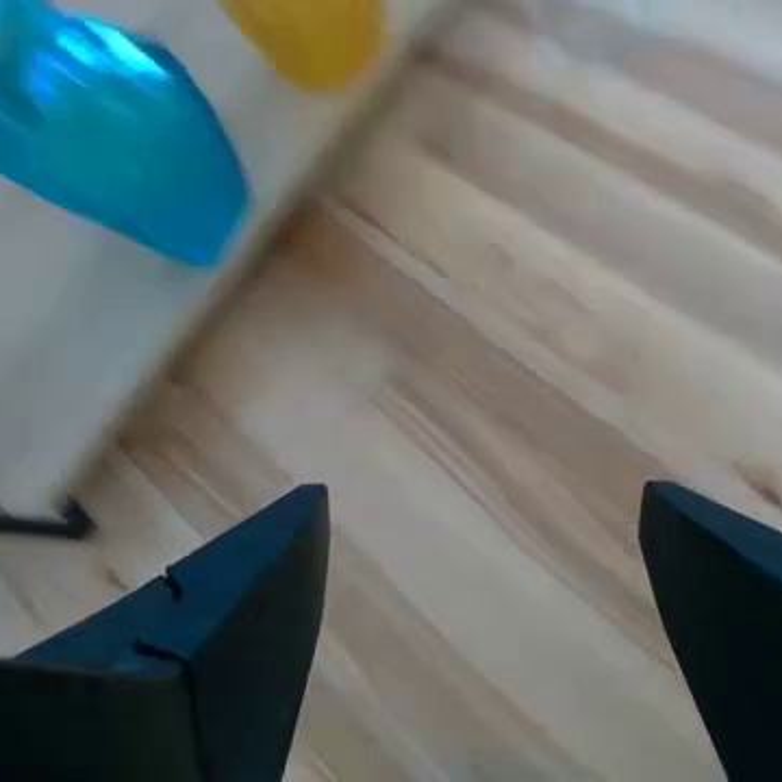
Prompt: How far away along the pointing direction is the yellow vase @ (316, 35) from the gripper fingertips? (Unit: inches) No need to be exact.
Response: 10 inches

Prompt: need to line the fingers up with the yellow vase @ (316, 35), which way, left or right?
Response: Left

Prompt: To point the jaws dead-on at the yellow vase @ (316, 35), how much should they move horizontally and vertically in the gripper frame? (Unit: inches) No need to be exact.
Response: Left by 2 inches, then up by 4 inches

